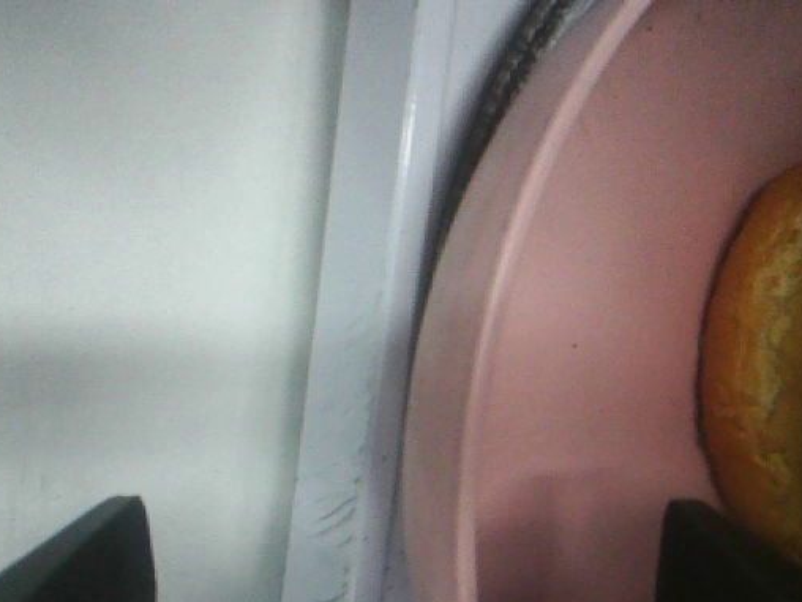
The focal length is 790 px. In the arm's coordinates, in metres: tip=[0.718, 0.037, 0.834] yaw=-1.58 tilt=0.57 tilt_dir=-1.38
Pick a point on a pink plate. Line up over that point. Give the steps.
Pink plate: at (553, 446)
Going straight down, the gripper lands at: (409, 553)
Gap right in the picture: about 0.056 m
Gap up in the picture: about -0.003 m
Picture right, in the arm's axes = (cos(yaw), sin(yaw)) = (cos(-1.58), sin(-1.58)) = (-0.009, -1.000)
Picture up, in the arm's axes = (-sin(yaw), cos(yaw)) = (1.000, -0.009)
Move = gap right * picture right + gap up * picture up = 0.056 * (-0.009, -1.000) + (-0.003) * (1.000, -0.009) = (-0.004, -0.056) m
New position = tip + move = (0.718, 0.037) + (-0.004, -0.056) = (0.714, -0.019) m
Length of the move = sqrt((-0.004)^2 + (-0.056)^2) = 0.056 m
Lined up before moving (within 0.02 m)? 0.056 >= 0.02, so no
